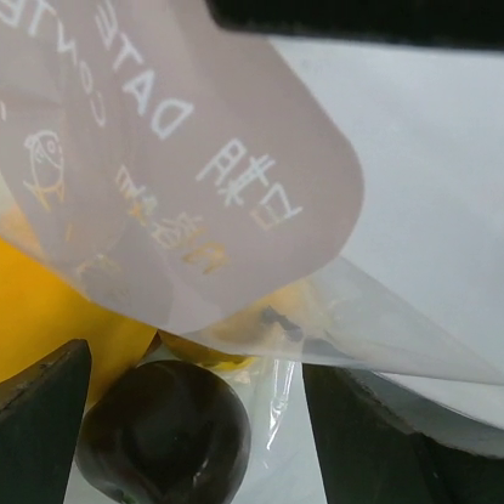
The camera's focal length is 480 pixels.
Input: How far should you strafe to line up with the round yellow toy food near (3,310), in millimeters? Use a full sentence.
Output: Laterally, the round yellow toy food near (3,310) lies away from the gripper tips by 62 millimeters to the left.
